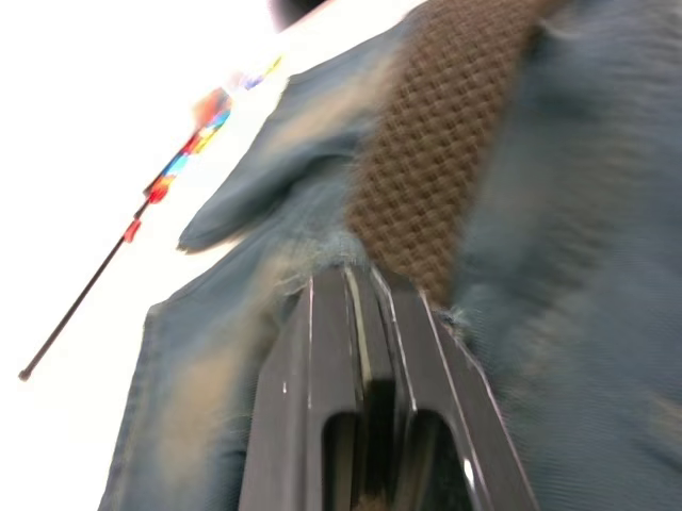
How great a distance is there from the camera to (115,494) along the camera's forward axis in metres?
0.241

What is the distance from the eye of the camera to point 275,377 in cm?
6.1

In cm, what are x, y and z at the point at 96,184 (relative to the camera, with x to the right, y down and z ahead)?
(-33.6, -9.7, 57.4)

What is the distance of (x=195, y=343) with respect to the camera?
27.9 centimetres

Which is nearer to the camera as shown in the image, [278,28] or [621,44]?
[621,44]

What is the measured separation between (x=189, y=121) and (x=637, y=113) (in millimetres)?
682

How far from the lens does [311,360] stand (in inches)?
2.39

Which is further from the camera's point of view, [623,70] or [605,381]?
[623,70]

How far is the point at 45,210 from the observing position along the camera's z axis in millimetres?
521

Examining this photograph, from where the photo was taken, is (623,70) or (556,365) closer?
(556,365)

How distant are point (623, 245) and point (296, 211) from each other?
191 millimetres

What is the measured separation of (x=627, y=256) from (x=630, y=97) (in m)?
0.075

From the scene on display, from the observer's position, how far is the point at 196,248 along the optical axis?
0.395m

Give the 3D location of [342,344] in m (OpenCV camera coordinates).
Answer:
(0.000, 0.013, 0.063)

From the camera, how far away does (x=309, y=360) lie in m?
0.061

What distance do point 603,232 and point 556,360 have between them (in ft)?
0.169

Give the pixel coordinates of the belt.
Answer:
(449,160)

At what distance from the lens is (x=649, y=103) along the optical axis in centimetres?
16.3
